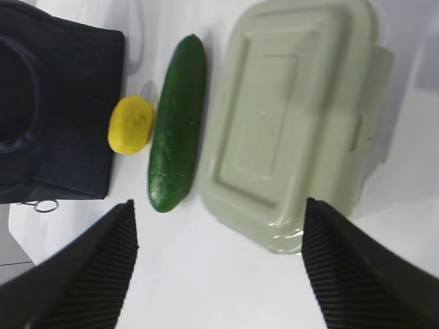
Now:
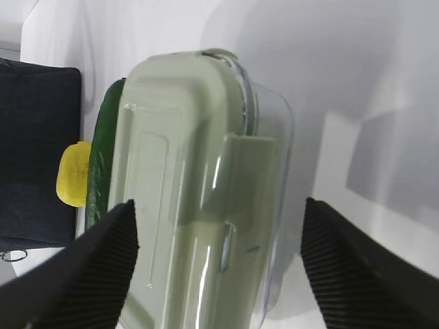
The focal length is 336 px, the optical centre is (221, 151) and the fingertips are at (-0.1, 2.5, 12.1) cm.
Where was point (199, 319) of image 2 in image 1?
[331, 184]
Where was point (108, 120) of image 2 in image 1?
[181, 68]
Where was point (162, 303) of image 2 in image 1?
[288, 183]
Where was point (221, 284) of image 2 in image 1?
[348, 161]
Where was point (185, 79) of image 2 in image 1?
[325, 5]
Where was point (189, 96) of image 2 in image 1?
[330, 17]
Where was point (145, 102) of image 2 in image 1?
[269, 31]
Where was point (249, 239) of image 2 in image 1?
[370, 130]
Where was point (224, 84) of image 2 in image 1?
[366, 5]
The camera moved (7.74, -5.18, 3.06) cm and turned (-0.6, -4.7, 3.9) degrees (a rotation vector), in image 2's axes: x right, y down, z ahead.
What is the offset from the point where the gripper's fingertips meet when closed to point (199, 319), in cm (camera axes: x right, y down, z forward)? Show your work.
In image 1: (331, 184)
Lens distortion: small
With the camera's turn undone = (331, 184) rotated by (0.6, 4.7, -3.9) degrees = (364, 173)
Parallax in x = 364 - 199 = 165 px
Pixels from centre = 364 - 221 = 143 px
Depth = (focal length * move right - pixels from centre * move ahead) / parallax = (336 * 7.74 - 143 * 3.06) / 165 = (2600.64 - 437.58) / 165 = 2163.06 / 165 = 13.1 cm
Right of the camera = (x - centre x) * depth / focal length = (199 - 221) * 13.1 / 336 = -0.9 cm
Down from the camera = (y - centre y) * depth / focal length = (319 - 151) * 13.1 / 336 = 6.5 cm
From the fingertips = (right, down, depth) - fingertips = (-0.9, 6.5, 13.1) - (-0.1, 2.5, 12.1) = (-0.8, 4.0, 1.0) cm
Between the fingers? no
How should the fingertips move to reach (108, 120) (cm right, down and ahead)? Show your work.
In image 1: (181, 68)
Lens distortion: small
With the camera's turn undone = (181, 68) rotated by (0.6, 4.7, -3.9) degrees = (203, 67)
Parallax in x = 203 - 108 = 95 px
Pixels from centre = 203 - 221 = -18 px
Depth = (focal length * move right - pixels from centre * move ahead) / parallax = (336 * 7.74 - (-18) * 3.06) / 95 = (2600.64 - (-55.08)) / 95 = 2655.72 / 95 = 28.0 cm
Right of the camera = (x - centre x) * depth / focal length = (108 - 221) * 28.0 / 336 = -9.4 cm
Down from the camera = (y - centre y) * depth / focal length = (120 - 151) * 28.0 / 336 = -2.6 cm
From the fingertips = (right, down, depth) - fingertips = (-9.4, -2.6, 28.0) - (-0.1, 2.5, 12.1) = (-9.3, -5.1, 15.9) cm
Between the fingers? no
